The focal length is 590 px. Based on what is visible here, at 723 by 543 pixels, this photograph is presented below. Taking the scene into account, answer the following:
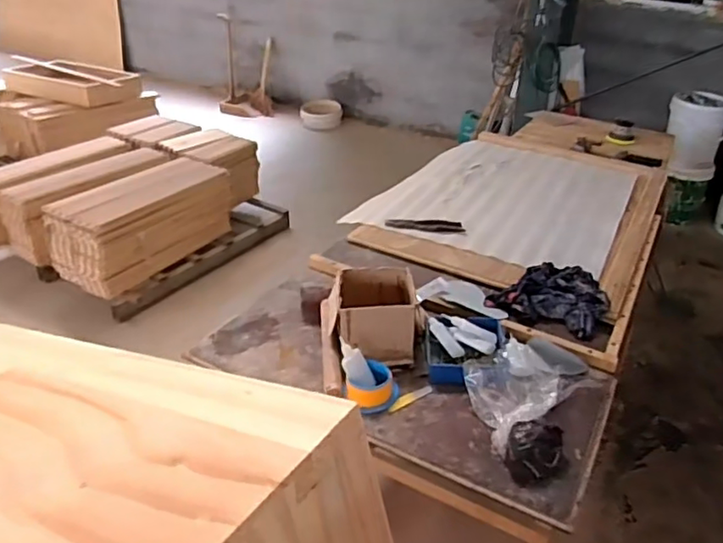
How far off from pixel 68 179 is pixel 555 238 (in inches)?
75.64

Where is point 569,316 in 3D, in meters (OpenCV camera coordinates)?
(0.416, 0.089, 1.146)

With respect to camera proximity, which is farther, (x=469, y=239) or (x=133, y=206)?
(x=133, y=206)

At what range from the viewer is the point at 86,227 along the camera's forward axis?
7.161 ft

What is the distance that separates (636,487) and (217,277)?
1900 mm

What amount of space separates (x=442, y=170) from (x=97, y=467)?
1.609 meters

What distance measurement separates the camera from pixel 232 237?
2714 mm

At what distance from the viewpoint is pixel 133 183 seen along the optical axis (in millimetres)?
2259

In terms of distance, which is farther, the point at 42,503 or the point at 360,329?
the point at 360,329

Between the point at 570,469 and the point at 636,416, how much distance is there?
1.236 metres

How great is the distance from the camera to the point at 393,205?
153.6cm

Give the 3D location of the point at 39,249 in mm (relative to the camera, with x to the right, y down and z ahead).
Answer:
(-1200, -92, 2363)

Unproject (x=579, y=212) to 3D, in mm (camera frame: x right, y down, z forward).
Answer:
(595, -160, 1539)

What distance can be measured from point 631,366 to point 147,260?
191.2 cm

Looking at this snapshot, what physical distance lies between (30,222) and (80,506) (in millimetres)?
2302

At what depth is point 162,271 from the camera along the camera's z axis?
8.067 ft

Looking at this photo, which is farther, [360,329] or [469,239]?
[469,239]

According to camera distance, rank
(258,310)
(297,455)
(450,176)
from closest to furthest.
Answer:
(297,455)
(258,310)
(450,176)

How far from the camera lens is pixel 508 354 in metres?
1.021

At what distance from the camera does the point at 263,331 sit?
1.142 metres

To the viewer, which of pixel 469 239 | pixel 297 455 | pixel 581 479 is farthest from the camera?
pixel 469 239

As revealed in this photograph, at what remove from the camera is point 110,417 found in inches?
11.45

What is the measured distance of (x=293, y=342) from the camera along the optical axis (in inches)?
43.62
